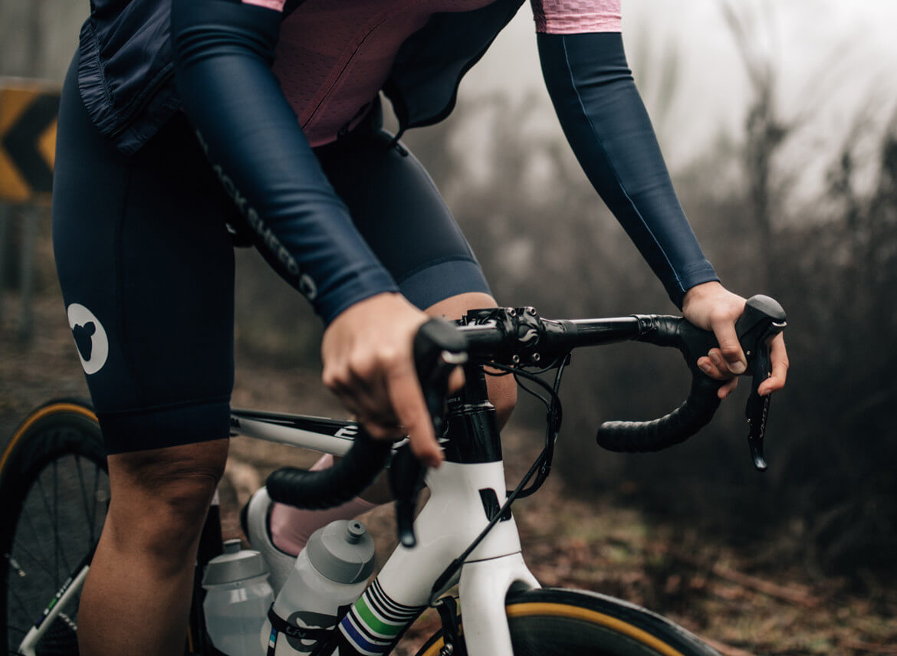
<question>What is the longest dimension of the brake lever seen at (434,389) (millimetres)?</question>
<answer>about 160 millimetres</answer>
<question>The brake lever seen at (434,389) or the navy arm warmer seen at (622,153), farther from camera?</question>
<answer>the navy arm warmer</answer>
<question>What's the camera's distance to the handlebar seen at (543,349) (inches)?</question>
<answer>about 37.8 inches</answer>
